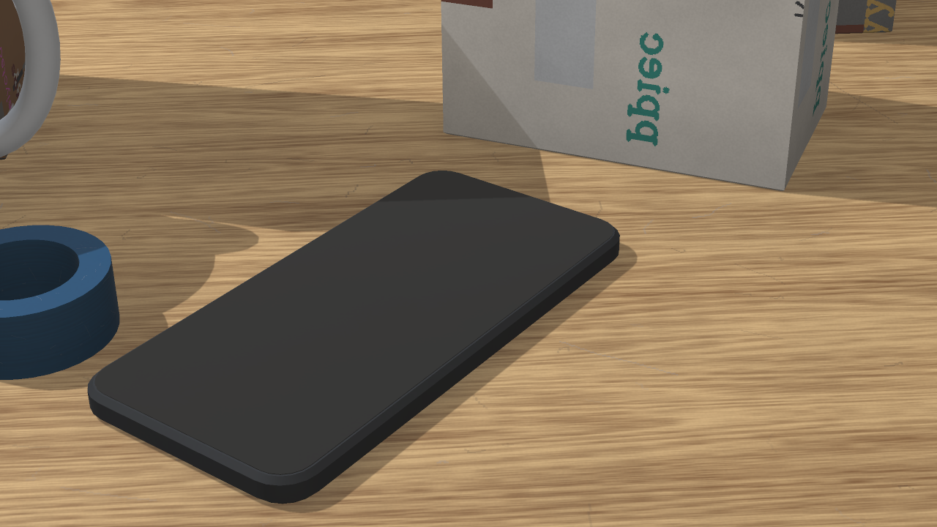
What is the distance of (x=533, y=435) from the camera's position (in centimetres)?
37.5

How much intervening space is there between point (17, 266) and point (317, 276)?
0.083 metres

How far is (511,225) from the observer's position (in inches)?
17.72

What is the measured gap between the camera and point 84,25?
0.612 meters

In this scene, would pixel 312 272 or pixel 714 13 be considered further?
pixel 714 13

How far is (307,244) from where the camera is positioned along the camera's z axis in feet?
1.450

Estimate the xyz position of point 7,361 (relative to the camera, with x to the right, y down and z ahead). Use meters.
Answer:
(-0.119, 0.025, 0.395)

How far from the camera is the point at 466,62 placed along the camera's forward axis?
0.506 m

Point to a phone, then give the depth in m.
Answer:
(351, 333), 0.401 m

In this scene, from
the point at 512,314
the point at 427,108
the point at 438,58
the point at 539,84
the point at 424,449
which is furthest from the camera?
the point at 438,58

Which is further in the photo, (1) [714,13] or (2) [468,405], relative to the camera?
(1) [714,13]

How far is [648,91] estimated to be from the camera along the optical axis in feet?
1.593

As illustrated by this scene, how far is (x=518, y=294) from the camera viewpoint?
1.367 feet

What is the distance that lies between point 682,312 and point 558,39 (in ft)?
0.367

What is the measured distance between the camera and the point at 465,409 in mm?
385

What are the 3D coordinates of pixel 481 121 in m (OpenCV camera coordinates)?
(0.004, -0.048, 0.515)

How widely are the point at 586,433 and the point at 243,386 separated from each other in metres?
0.086

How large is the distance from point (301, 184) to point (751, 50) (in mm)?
147
